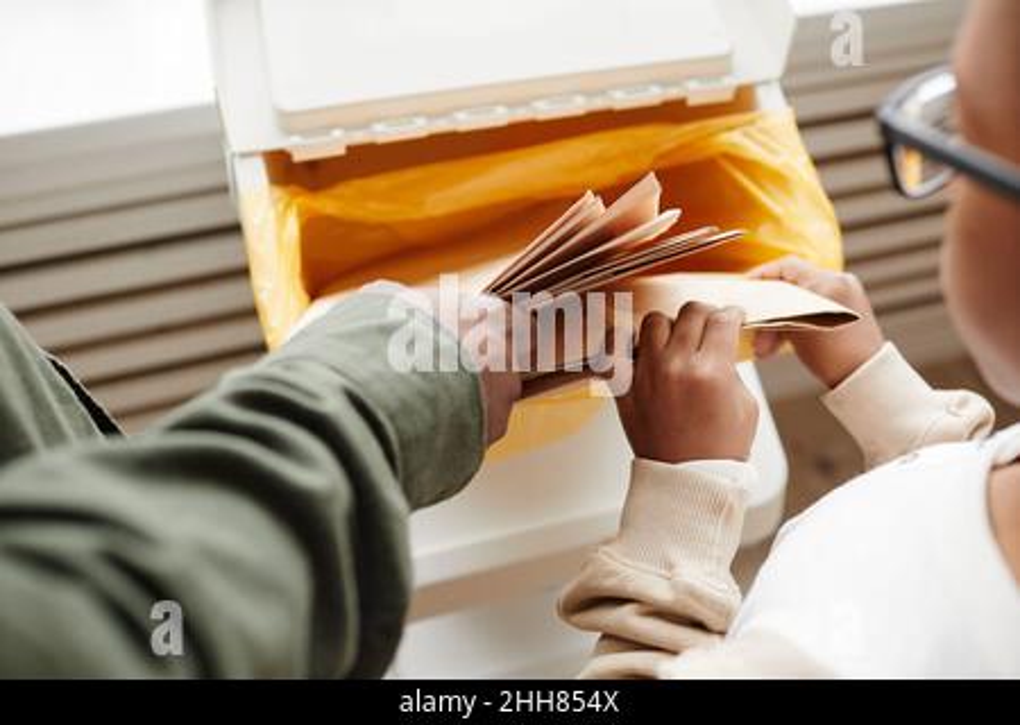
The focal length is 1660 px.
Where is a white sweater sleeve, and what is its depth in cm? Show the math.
Position in the image: (663, 567)
Opposite edges: (604, 676), (721, 461)
Size in the image = √((721 - 604)² + (676 - 461)²) = 245 px
True size ≈ 11.3 cm
Depth = focal length × true size / size in the image = 1660 × 11.3 / 245 = 76.6 cm
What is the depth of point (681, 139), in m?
0.913
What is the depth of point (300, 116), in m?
0.852
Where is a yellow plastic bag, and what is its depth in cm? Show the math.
Position in the image: (520, 205)
Opposite edges: (248, 250), (819, 182)
Size in the image = √((819 - 248)² + (250 - 182)²) = 575 px
True size ≈ 31.9 cm
Depth = focal length × true size / size in the image = 1660 × 31.9 / 575 = 92.1 cm
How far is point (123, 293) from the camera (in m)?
1.126
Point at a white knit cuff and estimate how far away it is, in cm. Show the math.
Position in the image: (683, 515)
Opposite edges: (610, 549), (753, 481)
Size in the image = √((753 - 610)² + (549 - 481)²) = 158 px
True size ≈ 7.4 cm
Depth = focal length × true size / size in the image = 1660 × 7.4 / 158 = 77.7 cm
